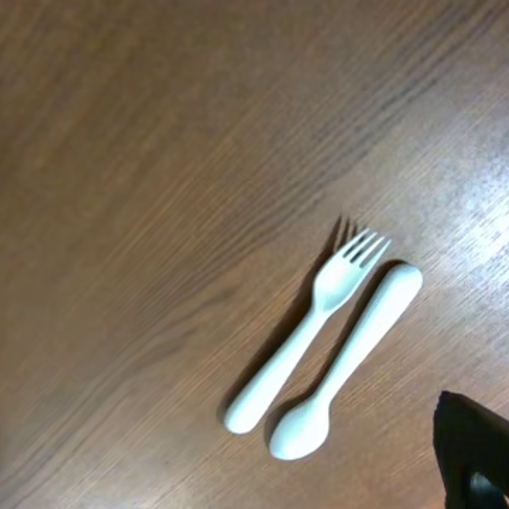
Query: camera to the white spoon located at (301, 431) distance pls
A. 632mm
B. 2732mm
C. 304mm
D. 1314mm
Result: C
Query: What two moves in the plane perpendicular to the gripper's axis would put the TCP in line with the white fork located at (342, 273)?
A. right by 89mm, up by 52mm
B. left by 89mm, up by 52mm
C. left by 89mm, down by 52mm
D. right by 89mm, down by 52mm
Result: D
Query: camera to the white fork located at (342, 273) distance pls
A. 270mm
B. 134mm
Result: A
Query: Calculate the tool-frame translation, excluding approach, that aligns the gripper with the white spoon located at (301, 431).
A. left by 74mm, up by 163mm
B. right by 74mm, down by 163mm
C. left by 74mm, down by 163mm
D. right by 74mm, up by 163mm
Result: B
